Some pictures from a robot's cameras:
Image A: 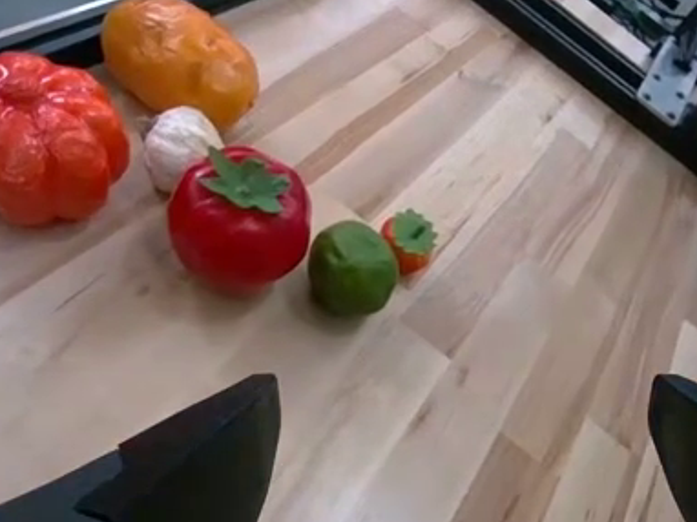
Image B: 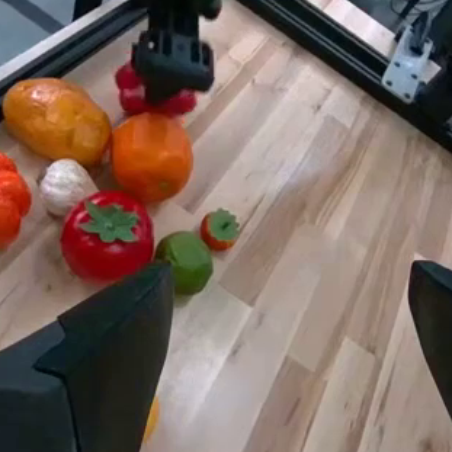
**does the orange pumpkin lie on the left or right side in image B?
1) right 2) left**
2

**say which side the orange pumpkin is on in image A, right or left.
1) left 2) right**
1

